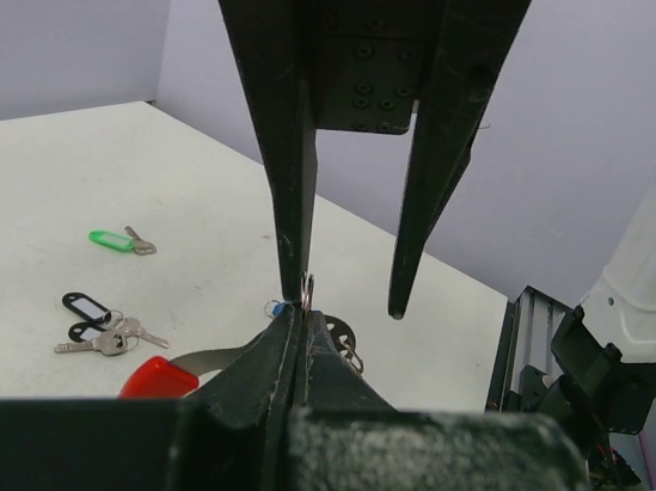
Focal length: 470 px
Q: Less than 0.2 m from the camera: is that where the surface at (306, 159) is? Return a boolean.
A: True
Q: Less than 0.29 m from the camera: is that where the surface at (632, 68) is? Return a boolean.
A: False
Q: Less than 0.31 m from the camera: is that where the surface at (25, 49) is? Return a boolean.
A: False
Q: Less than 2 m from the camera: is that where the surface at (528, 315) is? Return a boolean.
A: True
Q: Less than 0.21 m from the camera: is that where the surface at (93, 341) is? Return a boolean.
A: False
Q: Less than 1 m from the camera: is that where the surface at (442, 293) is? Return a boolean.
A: True
